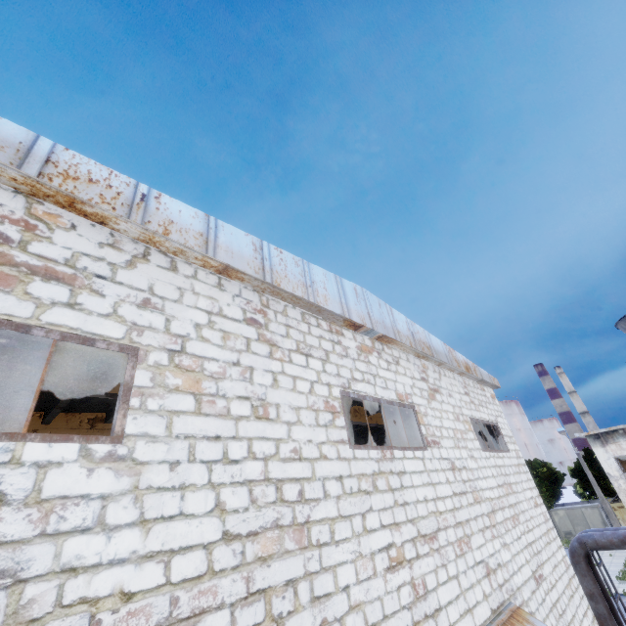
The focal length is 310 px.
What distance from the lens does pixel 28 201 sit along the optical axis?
11.4ft

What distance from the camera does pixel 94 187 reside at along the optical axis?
3.80 meters

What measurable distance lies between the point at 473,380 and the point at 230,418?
10961mm

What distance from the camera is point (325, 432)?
200 inches

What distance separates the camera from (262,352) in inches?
194

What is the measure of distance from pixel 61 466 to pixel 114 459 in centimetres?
41

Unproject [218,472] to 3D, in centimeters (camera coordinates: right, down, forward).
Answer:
(-108, 183, 357)

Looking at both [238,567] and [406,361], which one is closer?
[238,567]

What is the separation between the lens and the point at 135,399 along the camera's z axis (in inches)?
130

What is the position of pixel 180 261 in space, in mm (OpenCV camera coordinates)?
(-1948, -755, 4602)

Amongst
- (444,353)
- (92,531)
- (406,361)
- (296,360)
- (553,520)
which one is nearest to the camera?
(92,531)

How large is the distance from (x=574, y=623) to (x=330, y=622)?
966 centimetres

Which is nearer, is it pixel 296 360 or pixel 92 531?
pixel 92 531

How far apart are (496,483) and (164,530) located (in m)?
9.58

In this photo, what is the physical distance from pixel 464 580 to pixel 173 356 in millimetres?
6728

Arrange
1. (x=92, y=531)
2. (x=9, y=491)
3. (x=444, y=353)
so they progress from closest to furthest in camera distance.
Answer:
(x=9, y=491), (x=92, y=531), (x=444, y=353)

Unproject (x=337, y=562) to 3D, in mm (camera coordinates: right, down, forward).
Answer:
(330, 3303, 4137)

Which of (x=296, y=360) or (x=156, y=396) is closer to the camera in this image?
(x=156, y=396)

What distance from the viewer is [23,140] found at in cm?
344

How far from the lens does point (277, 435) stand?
439 centimetres

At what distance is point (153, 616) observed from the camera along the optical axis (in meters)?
2.63

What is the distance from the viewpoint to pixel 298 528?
3.96 metres

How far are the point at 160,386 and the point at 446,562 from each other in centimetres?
604
